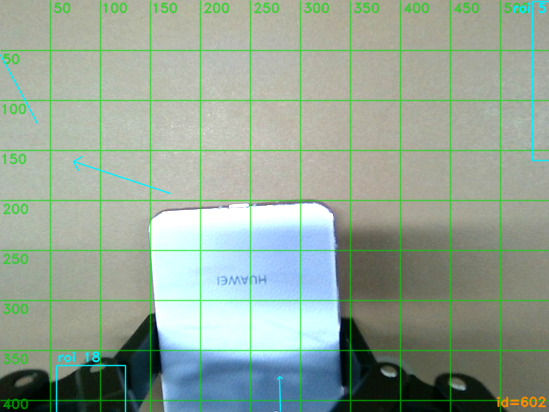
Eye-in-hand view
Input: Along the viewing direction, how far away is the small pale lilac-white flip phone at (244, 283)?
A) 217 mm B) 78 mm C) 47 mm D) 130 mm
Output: D
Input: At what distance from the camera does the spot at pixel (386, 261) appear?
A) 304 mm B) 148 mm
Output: B
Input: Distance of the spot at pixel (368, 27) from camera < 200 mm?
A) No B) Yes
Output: B
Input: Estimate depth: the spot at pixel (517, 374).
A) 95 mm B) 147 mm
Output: B
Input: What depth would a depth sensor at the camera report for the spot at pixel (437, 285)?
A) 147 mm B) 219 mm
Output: A
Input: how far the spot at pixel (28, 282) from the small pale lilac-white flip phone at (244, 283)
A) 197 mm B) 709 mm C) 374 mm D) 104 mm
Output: D
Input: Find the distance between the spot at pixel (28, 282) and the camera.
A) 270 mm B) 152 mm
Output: B
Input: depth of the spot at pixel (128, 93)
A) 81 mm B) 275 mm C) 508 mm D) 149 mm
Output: D
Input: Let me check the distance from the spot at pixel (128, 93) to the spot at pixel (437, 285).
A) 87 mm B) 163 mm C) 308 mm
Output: B
